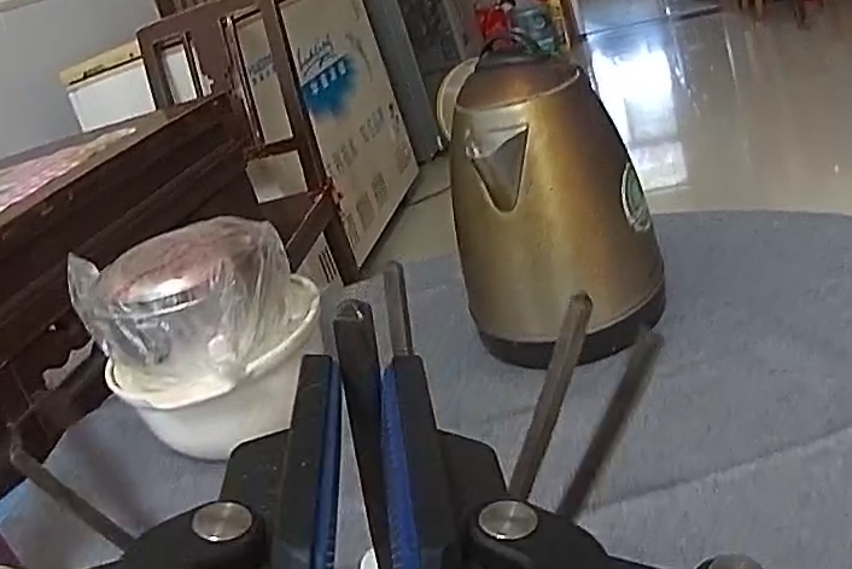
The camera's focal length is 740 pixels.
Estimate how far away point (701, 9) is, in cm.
412.4
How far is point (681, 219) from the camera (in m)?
0.654
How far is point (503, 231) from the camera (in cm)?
50.3
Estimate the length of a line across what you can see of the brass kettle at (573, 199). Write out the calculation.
True size ≈ 13.7 cm
Endpoints: (455, 222), (641, 187)
Size in pixels = √((641 - 455)² + (222 - 187)²) = 189 px
